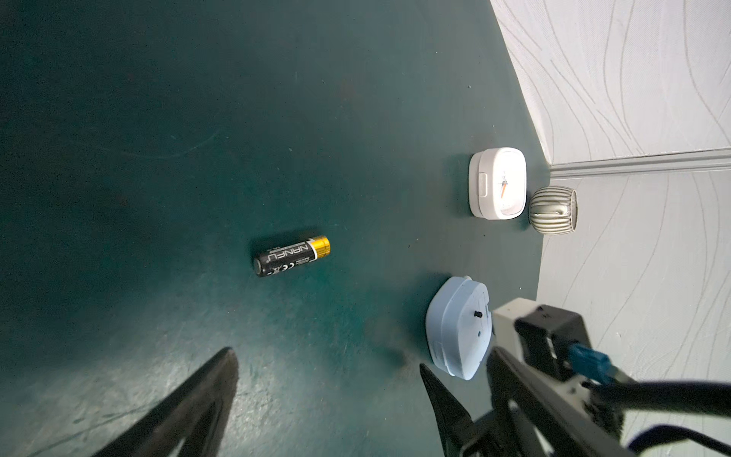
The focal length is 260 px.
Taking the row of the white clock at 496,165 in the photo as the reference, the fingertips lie below it.
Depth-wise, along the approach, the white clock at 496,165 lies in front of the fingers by 10.1 inches.
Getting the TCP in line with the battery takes 1.9 inches to the left and 0.0 inches up.
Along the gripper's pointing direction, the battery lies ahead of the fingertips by 2.5 inches.
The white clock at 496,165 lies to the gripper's right.
